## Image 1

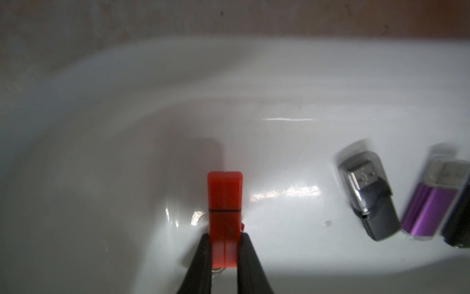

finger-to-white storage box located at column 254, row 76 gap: 86 mm
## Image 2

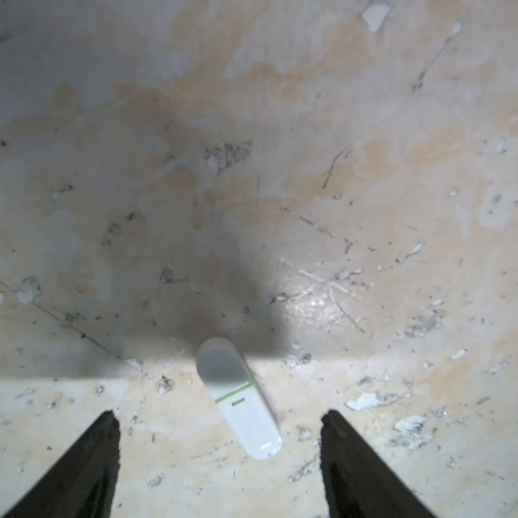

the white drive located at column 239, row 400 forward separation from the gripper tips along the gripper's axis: 14 mm
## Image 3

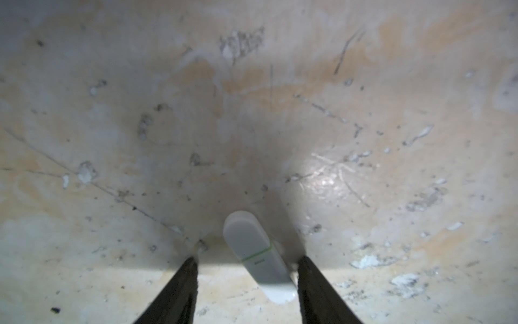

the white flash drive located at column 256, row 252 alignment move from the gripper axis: 1 mm right, 16 mm up
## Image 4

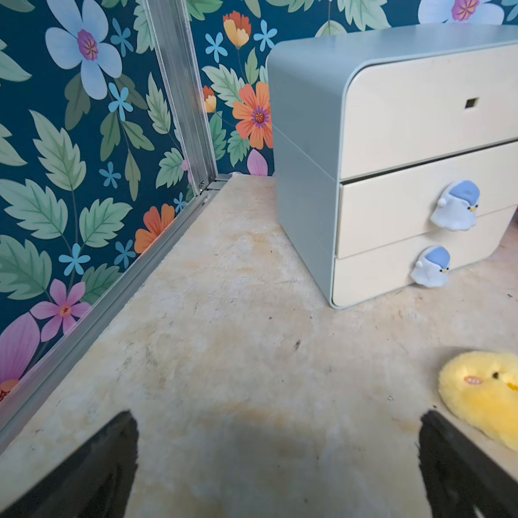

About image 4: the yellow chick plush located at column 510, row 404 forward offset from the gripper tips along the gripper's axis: 45 mm
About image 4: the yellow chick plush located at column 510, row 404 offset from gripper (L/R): 122 mm right
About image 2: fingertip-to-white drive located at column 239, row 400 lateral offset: 3 mm right
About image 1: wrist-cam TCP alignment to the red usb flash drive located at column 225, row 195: 2 mm left, 33 mm up
